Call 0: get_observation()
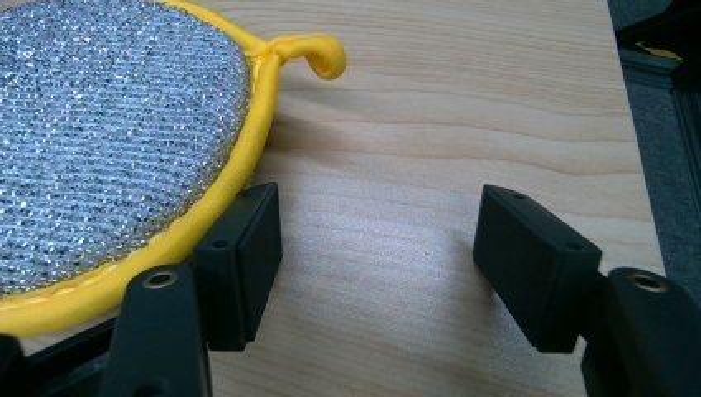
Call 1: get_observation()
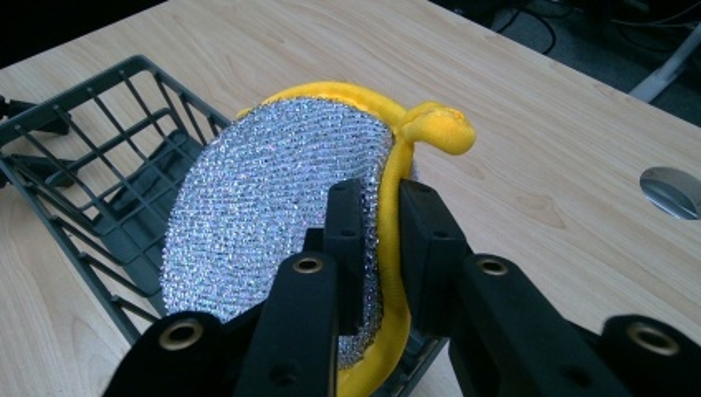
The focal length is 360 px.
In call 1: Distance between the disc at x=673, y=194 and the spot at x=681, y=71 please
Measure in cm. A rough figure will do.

Approx. 151 cm

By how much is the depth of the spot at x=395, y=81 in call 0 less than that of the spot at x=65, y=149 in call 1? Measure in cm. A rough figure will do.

17 cm

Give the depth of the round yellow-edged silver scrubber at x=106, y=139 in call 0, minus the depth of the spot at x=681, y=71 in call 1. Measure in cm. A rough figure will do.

-123 cm

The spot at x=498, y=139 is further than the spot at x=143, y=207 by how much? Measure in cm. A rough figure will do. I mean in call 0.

Approx. 5 cm

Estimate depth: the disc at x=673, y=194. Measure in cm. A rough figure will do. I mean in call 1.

Approx. 28 cm

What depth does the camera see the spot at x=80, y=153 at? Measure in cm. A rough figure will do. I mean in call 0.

Approx. 9 cm

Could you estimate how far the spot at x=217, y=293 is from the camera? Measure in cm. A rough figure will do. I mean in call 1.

Approx. 11 cm

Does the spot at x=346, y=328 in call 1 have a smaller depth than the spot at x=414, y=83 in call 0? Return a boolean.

True

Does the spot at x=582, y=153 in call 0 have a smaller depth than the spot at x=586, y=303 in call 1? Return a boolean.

True

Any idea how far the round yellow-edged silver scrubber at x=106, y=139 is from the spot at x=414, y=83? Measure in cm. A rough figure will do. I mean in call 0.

Approx. 11 cm

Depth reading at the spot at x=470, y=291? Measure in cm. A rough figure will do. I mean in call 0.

Approx. 10 cm

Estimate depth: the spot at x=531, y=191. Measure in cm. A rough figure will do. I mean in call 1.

Approx. 28 cm

